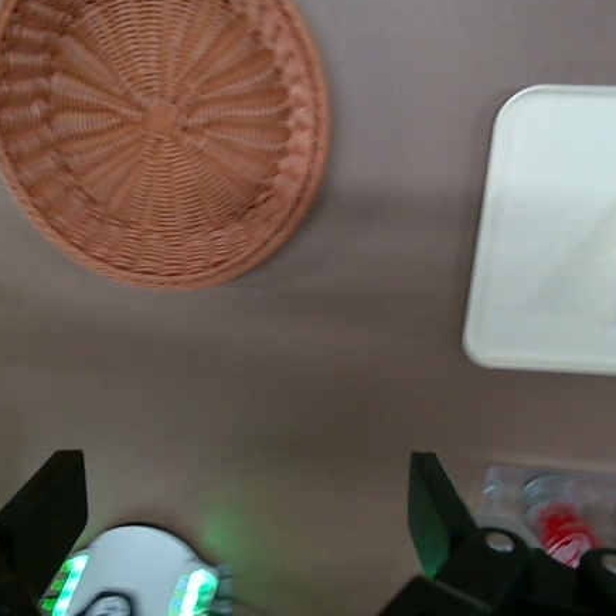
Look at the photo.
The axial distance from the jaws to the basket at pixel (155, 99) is 34.7 cm.
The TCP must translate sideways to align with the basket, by 10.6 cm left.
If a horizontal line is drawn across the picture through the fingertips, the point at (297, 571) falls below it.
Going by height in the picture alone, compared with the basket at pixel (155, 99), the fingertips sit lower.
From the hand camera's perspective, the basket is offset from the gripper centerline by 15.8 cm up.
